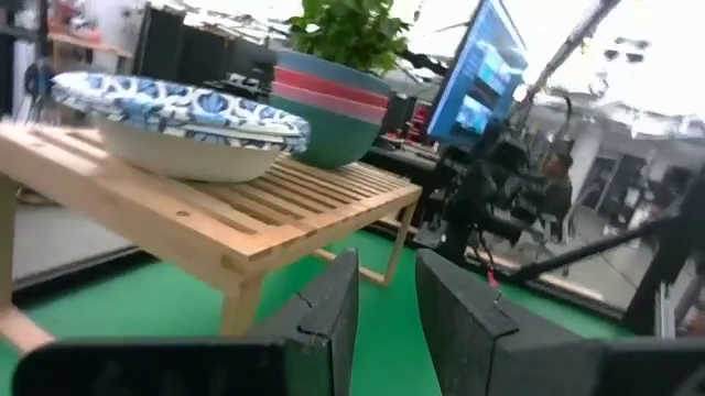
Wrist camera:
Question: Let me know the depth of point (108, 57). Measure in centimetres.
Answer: 386.9 cm.

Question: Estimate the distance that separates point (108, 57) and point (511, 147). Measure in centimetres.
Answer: 467.4 cm.

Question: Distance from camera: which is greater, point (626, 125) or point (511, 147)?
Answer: Point (626, 125).

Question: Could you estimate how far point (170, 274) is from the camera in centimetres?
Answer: 43.0 cm.

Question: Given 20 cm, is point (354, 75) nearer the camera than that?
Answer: No.

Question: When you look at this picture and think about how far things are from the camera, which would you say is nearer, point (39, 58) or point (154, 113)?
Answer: Point (154, 113).

